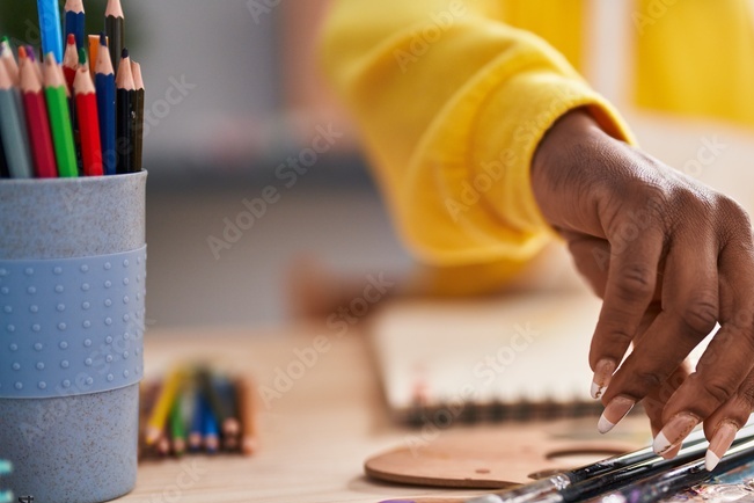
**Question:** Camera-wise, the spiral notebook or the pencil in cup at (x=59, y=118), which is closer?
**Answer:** the pencil in cup

